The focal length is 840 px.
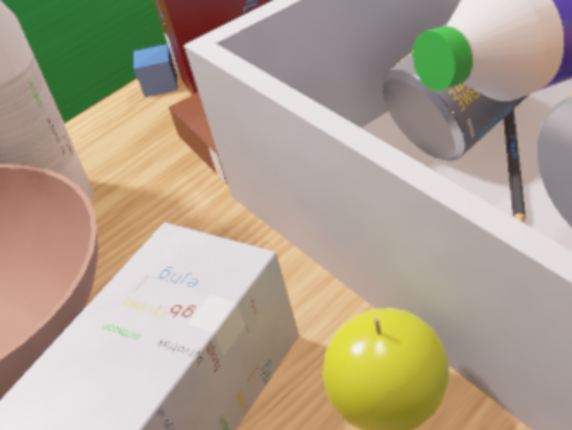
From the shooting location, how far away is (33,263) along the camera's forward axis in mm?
557

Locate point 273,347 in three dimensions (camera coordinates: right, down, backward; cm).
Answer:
(-0.6, 7.2, -46.0)

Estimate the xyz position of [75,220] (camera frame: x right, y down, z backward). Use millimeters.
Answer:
(-128, 3, -532)

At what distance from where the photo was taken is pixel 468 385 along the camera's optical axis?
43.5 cm

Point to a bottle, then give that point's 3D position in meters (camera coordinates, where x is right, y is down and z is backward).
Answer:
[545,26], at (0.129, -0.094, -0.412)

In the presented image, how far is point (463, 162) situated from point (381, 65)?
96 millimetres

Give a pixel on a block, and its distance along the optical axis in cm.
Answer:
(155,70), 70.0 cm

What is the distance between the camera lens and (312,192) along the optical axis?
474 mm

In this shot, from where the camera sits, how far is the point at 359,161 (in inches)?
16.08

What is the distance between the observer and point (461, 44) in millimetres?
406

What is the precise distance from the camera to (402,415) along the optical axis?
390mm

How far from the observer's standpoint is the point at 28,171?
0.546 metres

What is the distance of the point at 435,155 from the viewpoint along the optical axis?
1.863ft
